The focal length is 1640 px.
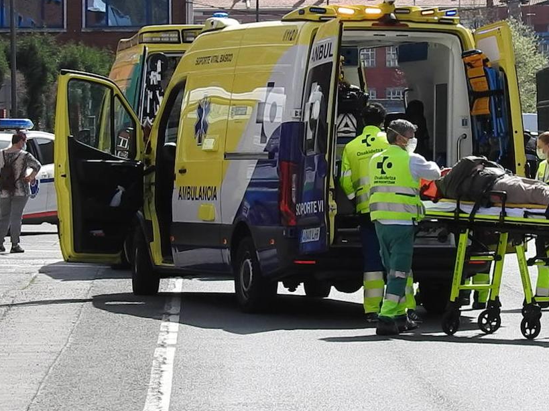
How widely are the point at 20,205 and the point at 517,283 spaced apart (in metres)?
8.19

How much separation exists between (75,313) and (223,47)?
2.77 m

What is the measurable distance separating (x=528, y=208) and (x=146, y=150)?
5.22 metres

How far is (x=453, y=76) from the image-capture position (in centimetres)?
1499

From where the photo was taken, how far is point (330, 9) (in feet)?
44.8

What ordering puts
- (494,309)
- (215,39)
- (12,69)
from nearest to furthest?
(494,309)
(215,39)
(12,69)

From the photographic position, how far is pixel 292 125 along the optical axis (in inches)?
535

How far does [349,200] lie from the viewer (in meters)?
14.1

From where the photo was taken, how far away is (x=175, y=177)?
51.8ft

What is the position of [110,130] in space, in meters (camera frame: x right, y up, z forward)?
(-1.69, 0.77, 16.89)

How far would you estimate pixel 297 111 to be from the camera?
13566 mm

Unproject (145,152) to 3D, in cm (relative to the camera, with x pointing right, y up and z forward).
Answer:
(-131, 54, 1656)

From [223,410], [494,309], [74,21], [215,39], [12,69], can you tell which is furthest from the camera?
[74,21]

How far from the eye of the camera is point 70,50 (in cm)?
5693

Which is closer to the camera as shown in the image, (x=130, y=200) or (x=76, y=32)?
(x=130, y=200)

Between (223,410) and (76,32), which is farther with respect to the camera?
(76,32)

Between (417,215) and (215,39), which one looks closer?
(417,215)

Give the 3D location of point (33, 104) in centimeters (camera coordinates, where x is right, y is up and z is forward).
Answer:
(-795, 333, 5411)

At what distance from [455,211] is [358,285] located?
173 centimetres

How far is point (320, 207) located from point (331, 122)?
701 millimetres

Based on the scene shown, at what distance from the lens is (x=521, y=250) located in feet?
43.1

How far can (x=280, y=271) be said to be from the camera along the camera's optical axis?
1369 cm

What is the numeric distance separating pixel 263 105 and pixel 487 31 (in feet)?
6.98
